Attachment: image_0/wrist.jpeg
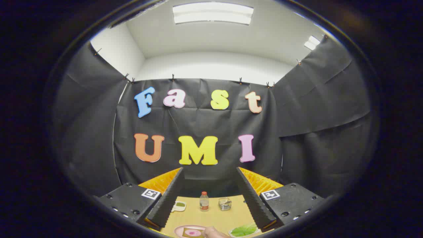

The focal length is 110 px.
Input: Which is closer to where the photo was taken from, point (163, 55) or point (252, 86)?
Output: point (252, 86)
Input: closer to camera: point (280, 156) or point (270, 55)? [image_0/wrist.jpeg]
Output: point (280, 156)
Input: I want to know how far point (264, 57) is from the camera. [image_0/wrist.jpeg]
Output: 1.92 meters
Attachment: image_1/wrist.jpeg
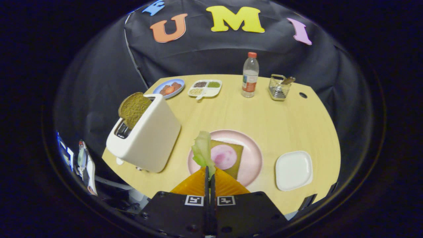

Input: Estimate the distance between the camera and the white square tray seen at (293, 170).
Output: 0.22 meters
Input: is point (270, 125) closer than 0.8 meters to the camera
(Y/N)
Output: Y
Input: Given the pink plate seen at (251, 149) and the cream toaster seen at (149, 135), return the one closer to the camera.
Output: the cream toaster
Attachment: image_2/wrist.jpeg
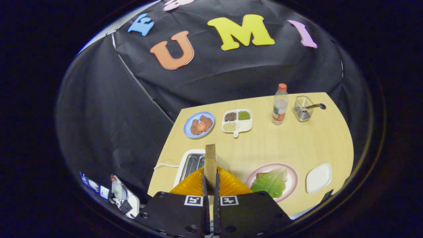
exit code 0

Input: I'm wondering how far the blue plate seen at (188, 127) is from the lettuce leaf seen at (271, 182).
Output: 0.56 meters
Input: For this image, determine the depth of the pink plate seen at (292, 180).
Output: 0.25 meters
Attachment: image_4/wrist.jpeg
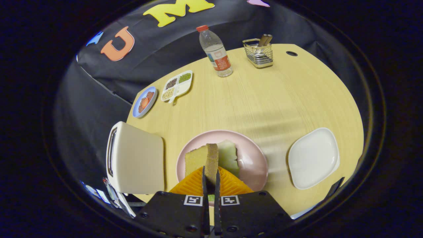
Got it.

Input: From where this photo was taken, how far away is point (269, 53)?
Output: 0.24 meters
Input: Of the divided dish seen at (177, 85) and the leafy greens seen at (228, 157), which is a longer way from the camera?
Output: the divided dish
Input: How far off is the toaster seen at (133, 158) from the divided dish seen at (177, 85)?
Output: 0.36 meters
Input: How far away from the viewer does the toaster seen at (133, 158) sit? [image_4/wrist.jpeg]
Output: 0.18 meters
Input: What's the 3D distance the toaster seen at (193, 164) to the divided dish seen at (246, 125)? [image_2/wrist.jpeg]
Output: 0.34 meters
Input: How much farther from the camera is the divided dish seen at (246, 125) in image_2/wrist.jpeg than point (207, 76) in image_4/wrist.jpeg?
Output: 0.13 meters
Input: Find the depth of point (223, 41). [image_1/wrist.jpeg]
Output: 0.52 meters
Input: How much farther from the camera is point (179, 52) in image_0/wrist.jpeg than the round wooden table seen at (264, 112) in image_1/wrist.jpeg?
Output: 1.45 meters
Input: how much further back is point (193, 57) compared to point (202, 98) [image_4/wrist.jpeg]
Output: 0.22 meters
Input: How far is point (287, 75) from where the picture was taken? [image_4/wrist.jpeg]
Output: 0.26 meters
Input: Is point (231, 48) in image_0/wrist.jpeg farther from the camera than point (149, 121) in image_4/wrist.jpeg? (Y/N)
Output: Y
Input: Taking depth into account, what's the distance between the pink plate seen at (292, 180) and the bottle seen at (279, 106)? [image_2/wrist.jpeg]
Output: 0.36 meters
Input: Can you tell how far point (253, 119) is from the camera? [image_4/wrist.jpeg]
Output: 0.26 meters
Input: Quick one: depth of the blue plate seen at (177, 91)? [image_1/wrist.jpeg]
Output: 0.52 meters
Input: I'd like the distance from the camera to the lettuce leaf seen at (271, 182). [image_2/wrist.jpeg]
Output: 0.28 meters
